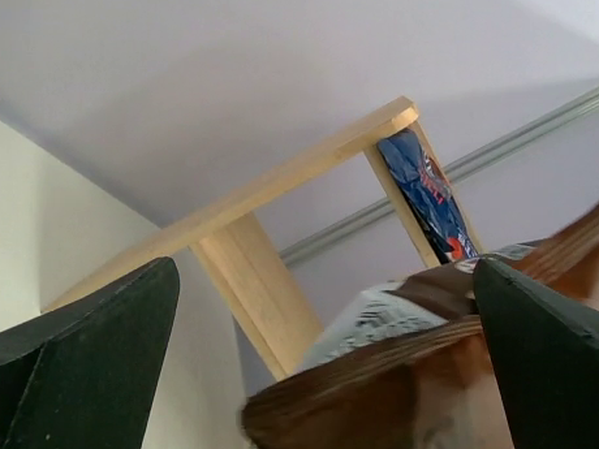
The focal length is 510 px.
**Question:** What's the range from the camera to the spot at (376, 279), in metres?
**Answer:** 0.988 m

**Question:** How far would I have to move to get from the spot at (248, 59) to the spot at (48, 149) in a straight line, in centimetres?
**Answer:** 31.7 cm

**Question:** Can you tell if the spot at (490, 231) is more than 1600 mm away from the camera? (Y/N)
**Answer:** N

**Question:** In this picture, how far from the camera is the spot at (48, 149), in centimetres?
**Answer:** 75.4 cm

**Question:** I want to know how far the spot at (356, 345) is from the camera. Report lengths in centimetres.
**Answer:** 13.8 cm

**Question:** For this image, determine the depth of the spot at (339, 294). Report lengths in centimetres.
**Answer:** 101.3 cm

